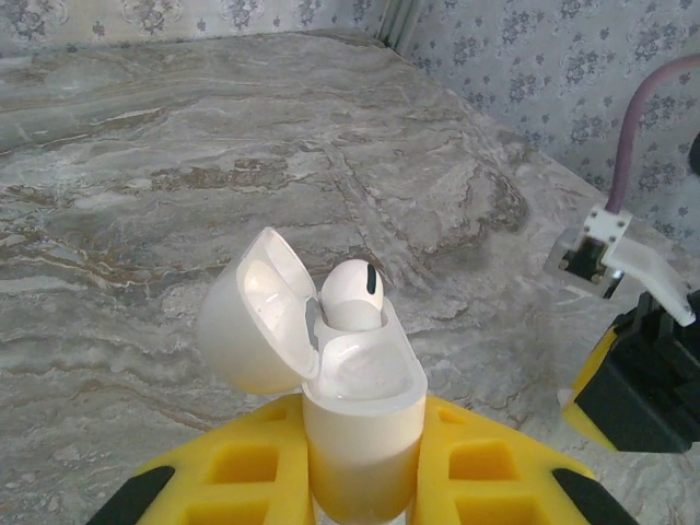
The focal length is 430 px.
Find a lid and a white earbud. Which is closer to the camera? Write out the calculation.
Lid: pixel (258, 312), depth: about 6.2 cm
White earbud: pixel (353, 289), depth: about 9.4 cm
Compare the depths: 6.2 < 9.4
Closer to the camera: lid
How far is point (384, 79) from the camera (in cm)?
59.6
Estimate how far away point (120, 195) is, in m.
0.31
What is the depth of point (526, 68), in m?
0.65
